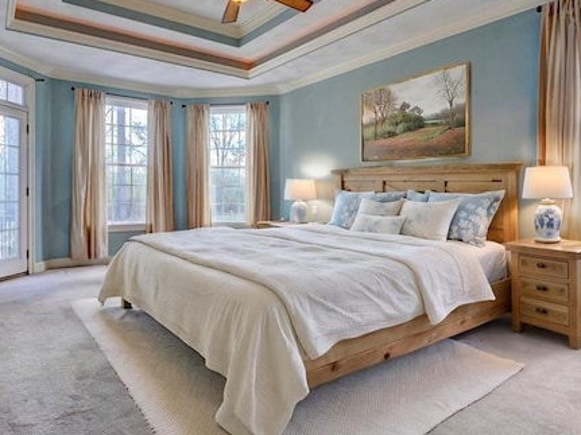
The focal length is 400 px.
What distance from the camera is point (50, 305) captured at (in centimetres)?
376

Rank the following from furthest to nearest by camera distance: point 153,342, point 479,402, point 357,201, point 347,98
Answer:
point 347,98 > point 357,201 > point 153,342 > point 479,402

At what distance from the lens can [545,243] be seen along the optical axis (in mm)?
3116

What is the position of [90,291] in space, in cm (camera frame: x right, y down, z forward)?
(-214, 78, 425)

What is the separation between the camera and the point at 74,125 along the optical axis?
5.38 meters

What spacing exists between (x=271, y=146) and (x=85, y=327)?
4025 millimetres

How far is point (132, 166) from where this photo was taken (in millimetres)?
6019

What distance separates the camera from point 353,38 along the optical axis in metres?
4.24

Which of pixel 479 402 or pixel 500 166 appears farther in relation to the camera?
pixel 500 166

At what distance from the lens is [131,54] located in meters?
4.54

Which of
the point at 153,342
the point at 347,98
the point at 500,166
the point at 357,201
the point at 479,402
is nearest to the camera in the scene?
the point at 479,402

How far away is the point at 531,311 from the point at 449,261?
2.79ft

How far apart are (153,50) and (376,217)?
3296mm

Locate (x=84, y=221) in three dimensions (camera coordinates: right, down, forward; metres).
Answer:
(-2.86, 0.05, 5.46)

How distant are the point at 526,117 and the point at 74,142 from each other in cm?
536

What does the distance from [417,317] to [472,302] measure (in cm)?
62

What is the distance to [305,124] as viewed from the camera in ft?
19.3

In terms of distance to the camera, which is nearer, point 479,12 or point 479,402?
point 479,402

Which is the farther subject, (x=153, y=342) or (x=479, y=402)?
(x=153, y=342)

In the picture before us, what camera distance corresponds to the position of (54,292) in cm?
418

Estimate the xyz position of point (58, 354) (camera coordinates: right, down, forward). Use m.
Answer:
(-1.56, 0.92, 2.70)

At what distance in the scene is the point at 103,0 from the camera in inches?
152

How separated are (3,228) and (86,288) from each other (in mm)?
1422
